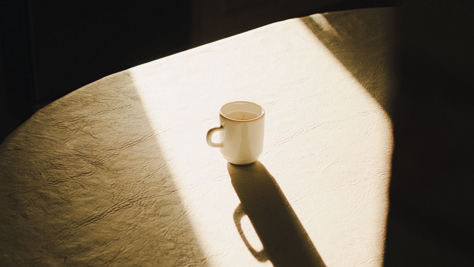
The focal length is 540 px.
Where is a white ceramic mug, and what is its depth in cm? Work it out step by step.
Position in the image: (240, 132)
Edges: (236, 164), (243, 101)
Apparent size = sqrt((243 - 236)**2 + (164 - 101)**2) = 63 px
Physical size ~ 11.0 cm
Distance from the camera = focal length * physical size / apparent size = 540 * 11.0 / 63 = 94.3 cm
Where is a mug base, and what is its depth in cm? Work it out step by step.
Position in the image: (240, 161)
Edges: (223, 157), (256, 160)
Apparent size = sqrt((256 - 223)**2 + (160 - 157)**2) = 33 px
Physical size ~ 5.7 cm
Distance from the camera = focal length * physical size / apparent size = 540 * 5.7 / 33 = 93.3 cm
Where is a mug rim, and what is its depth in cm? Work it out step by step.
Position in the image: (241, 120)
Edges: (219, 111), (264, 112)
Apparent size = sqrt((264 - 219)**2 + (112 - 111)**2) = 45 px
Physical size ~ 8.0 cm
Distance from the camera = focal length * physical size / apparent size = 540 * 8.0 / 45 = 96.0 cm
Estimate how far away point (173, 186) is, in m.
0.911
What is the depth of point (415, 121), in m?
1.060
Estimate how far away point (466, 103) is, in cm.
106.0
